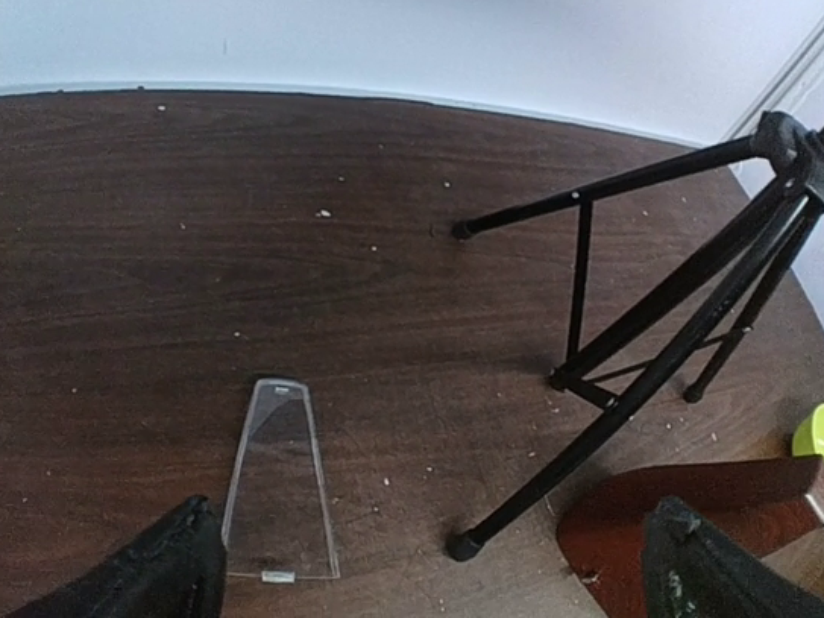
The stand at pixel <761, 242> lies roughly 0.210 m from the fingertips.
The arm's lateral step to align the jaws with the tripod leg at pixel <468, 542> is 0.023 m right.
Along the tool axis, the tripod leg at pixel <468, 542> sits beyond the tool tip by 0.141 m.
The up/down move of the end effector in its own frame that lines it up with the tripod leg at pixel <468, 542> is 0.204 m down.
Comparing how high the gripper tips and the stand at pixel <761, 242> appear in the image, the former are lower.
